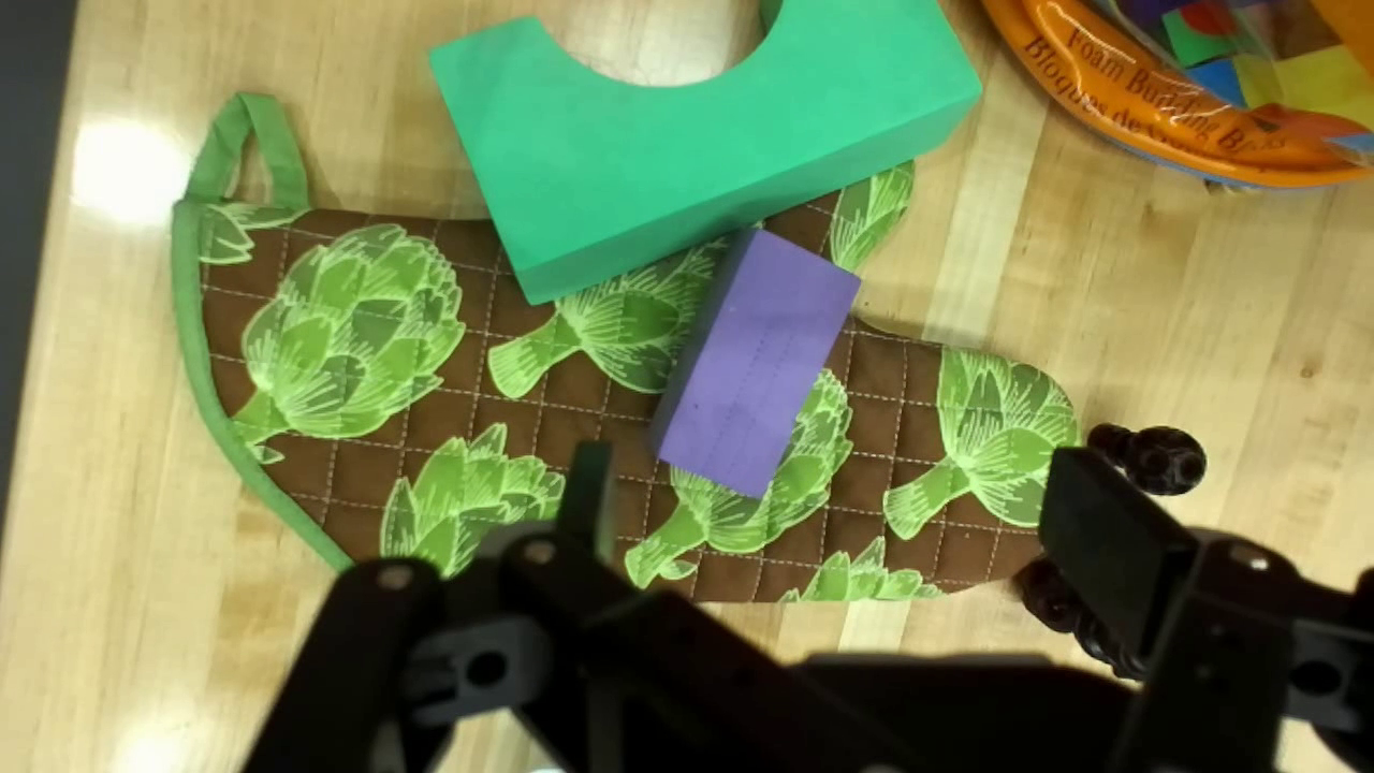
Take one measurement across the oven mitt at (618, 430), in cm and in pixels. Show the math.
Physical size ≈ 30.5 cm
Edge pixels: (174, 292), (1028, 559)
Size in the image = √((1028 − 174)² + (559 − 292)²) = 895 px
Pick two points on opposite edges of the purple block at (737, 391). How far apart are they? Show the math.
Physical size ≈ 7.6 cm
Edge pixels: (699, 475), (802, 249)
Size in the image = √((802 − 699)² + (475 − 249)²) = 248 px
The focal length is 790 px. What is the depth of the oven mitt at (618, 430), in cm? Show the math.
Depth = focal length × physical size ÷ size in the image = 790 × 30.5 ÷ 895 = 26.9 cm
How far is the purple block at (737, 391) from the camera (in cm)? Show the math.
Depth = focal length × physical size ÷ size in the image = 790 × 7.6 ÷ 248 = 24.2 cm
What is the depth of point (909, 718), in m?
0.085
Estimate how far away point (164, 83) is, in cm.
26.1
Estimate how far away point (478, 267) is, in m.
0.263
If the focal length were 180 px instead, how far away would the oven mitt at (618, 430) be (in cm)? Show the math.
Depth = focal length × physical size ÷ size in the image = 180 × 30.5 ÷ 895 = 6.1 cm
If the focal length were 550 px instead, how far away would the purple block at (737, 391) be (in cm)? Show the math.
Depth = focal length × physical size ÷ size in the image = 550 × 7.6 ÷ 248 = 16.9 cm
